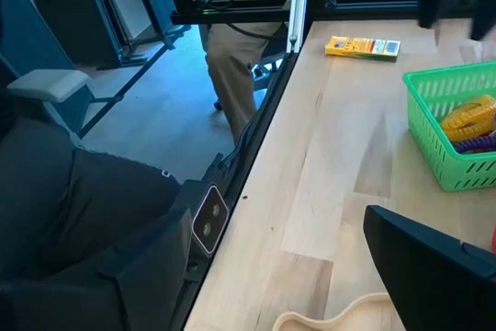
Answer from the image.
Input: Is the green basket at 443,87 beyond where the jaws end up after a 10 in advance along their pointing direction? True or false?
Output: False.
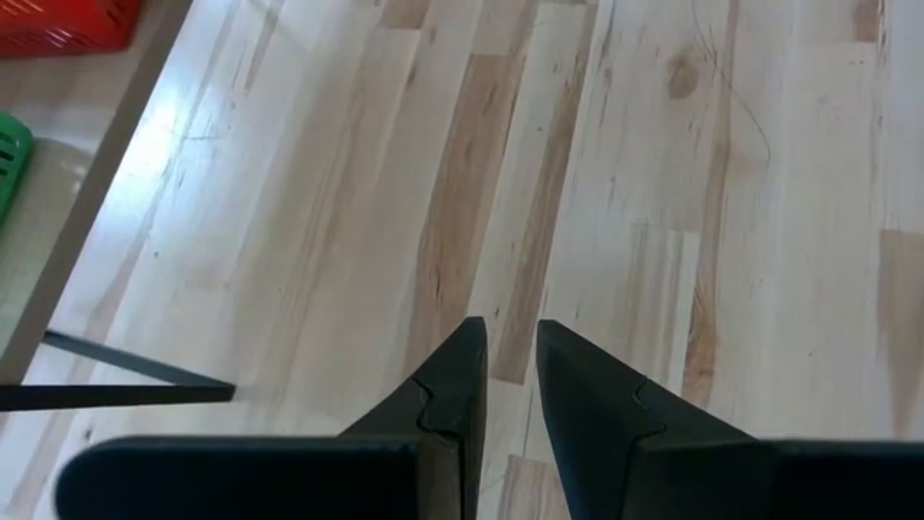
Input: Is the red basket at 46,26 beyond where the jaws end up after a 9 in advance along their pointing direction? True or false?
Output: False.
